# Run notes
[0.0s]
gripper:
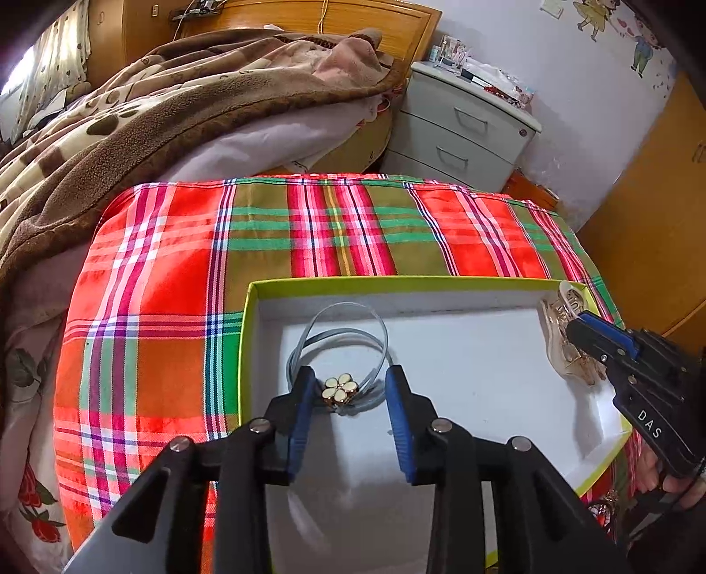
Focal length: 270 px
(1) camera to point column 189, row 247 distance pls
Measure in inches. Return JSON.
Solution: {"value_in": 5.9}
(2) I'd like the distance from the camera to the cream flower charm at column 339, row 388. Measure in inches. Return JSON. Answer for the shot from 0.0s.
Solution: {"value_in": 4.7}
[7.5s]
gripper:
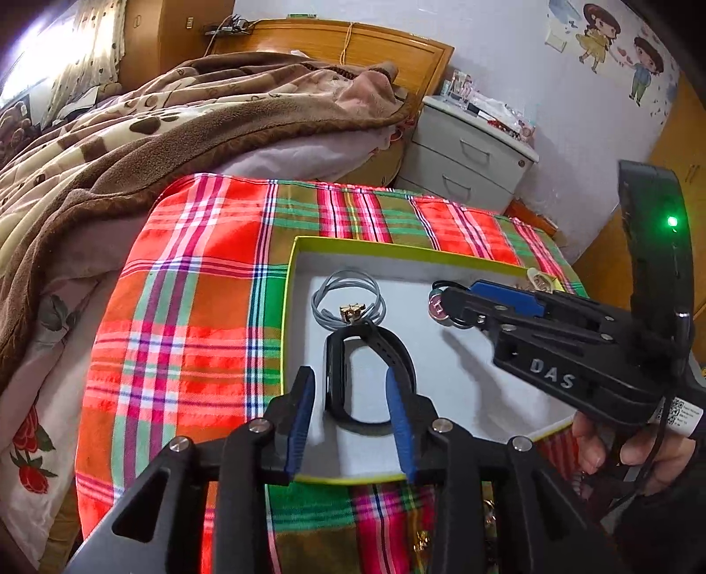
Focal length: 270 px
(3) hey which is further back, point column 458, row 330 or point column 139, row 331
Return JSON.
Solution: {"value": "point column 458, row 330"}
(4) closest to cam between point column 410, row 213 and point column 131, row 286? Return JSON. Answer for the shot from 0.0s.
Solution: {"value": "point column 131, row 286"}
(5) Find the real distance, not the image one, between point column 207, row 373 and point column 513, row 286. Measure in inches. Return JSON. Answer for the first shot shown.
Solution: {"value_in": 7.6}
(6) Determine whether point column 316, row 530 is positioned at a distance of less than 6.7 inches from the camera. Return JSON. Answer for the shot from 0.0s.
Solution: {"value": true}
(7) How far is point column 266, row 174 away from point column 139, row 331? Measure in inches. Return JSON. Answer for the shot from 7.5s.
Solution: {"value_in": 12.9}
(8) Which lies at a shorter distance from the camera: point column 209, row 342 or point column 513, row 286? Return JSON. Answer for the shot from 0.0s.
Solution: {"value": "point column 209, row 342"}
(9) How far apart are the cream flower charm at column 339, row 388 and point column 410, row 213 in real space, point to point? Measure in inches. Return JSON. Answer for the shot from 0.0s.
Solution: {"value_in": 6.0}
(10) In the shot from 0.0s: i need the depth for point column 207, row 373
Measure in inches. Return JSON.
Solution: {"value_in": 4.7}
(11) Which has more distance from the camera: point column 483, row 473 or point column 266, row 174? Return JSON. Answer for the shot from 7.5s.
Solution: {"value": "point column 266, row 174"}
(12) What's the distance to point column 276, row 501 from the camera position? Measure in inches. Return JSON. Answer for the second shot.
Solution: {"value_in": 4.2}
